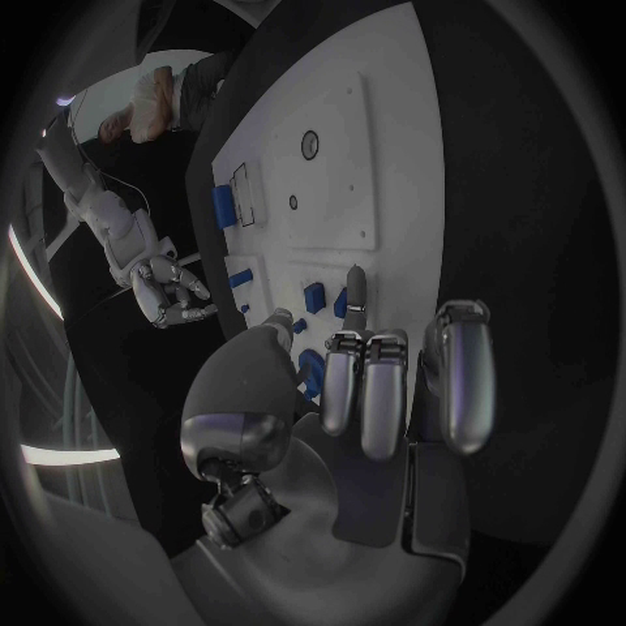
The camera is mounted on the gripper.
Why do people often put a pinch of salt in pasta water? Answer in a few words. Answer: To season the pasta
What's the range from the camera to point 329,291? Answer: approx. 17.6 centimeters
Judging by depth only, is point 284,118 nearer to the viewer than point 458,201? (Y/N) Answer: N
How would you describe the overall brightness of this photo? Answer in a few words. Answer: Dim, with dark surroundings
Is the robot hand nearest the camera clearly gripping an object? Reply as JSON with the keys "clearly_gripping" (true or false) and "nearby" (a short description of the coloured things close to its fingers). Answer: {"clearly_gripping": false, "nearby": "small blue pieces on a white surface"}
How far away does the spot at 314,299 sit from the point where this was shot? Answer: approx. 17.4 centimeters
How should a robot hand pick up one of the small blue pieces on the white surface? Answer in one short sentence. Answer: Pinch it gently by its sides with the fingertips and lift it straight up.
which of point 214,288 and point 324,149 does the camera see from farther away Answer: point 214,288
